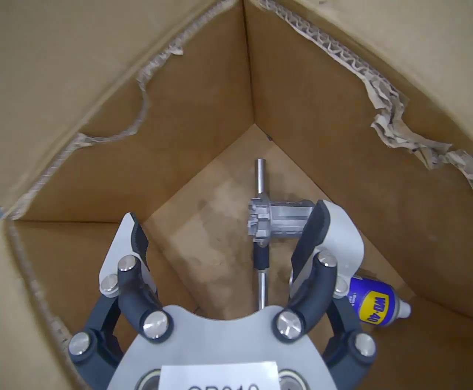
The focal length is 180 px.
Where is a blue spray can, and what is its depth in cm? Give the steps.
Position in the image: (377, 304)
Endpoints: (374, 324), (383, 282)
Size in pixels = √((383 − 374)² + (324 − 282)²) = 43 px
Real size ≈ 3.9 cm
Distance from the camera = focal length × real size / size in pixels = 180 × 3.9 / 43 = 16.3 cm
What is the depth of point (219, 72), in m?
0.147
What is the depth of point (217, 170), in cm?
25.4
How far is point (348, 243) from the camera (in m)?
0.079
